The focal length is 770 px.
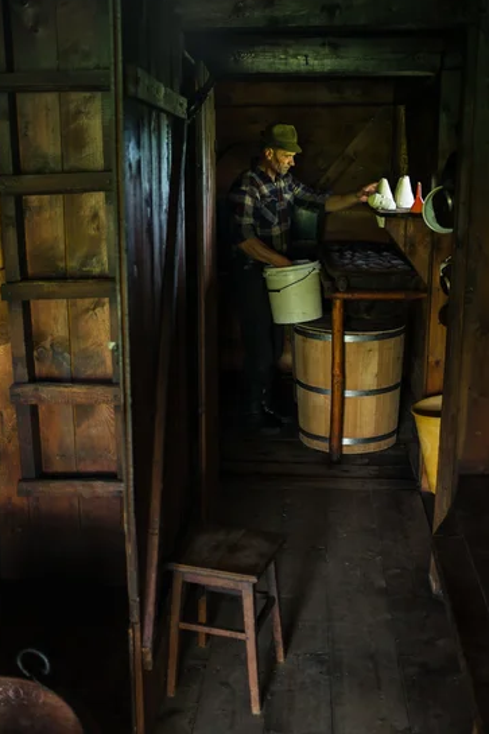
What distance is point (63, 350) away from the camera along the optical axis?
12.7 feet

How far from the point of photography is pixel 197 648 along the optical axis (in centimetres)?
381

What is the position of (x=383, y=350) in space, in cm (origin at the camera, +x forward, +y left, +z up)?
(593, -107, 12)

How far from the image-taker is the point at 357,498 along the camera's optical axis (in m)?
5.47

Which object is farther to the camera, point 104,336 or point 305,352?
point 305,352

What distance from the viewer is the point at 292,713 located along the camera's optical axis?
10.9 feet

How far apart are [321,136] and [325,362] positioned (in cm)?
252

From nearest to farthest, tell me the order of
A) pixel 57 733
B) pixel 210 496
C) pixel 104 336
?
pixel 57 733
pixel 104 336
pixel 210 496

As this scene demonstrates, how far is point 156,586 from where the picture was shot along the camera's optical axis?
3180 millimetres

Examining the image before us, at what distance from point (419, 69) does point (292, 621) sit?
359cm

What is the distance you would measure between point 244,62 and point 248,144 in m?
2.10

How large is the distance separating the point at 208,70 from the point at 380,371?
100 inches

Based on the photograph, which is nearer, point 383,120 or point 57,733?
point 57,733

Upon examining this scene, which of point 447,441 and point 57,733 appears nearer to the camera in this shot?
point 57,733

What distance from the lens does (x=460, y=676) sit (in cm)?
355

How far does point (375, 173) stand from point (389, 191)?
109cm

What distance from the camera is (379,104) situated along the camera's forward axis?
7076 mm

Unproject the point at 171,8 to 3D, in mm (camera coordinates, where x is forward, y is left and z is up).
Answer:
(3592, 339, 1672)

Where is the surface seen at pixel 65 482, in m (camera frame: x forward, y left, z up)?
(3.93, 0.91, -0.59)

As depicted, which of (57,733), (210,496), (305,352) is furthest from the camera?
(305,352)

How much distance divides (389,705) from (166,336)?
1.87m

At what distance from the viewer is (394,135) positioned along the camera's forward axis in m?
7.13

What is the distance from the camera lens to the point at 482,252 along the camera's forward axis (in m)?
3.47
